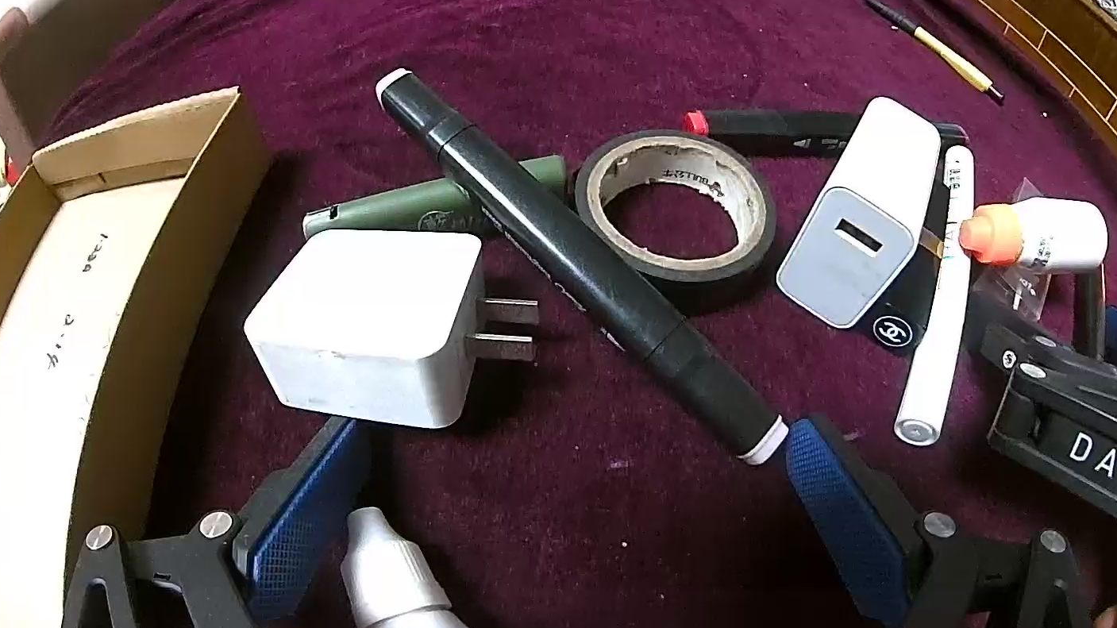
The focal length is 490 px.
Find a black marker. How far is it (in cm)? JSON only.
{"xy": [548, 233], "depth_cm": 11.2}
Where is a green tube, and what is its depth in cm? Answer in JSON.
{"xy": [433, 204], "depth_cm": 13.4}
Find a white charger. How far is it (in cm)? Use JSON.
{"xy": [367, 329], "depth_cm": 8.8}
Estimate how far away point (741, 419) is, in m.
0.100
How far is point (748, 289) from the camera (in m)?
0.135
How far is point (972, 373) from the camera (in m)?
0.116
